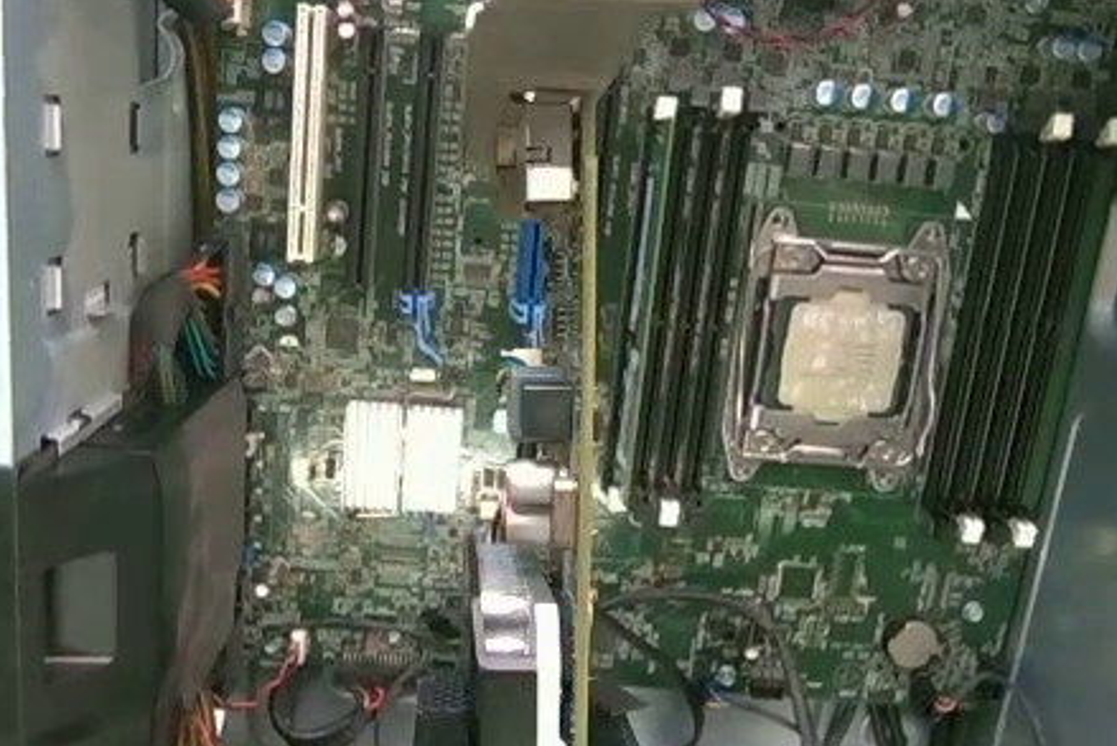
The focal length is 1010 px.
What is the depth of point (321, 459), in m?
0.382
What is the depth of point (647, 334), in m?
0.364
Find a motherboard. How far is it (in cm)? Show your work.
Pixel: (851, 154)
Edges: (229, 297), (1084, 285)
Size in pixels = sqrt((1084 - 229)^2 + (297 - 285)^2) = 855 px
Physical size: about 31.1 cm
Depth = focal length * physical size / size in pixels = 1010 * 31.1 / 855 = 36.7 cm
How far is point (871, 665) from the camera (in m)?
0.404
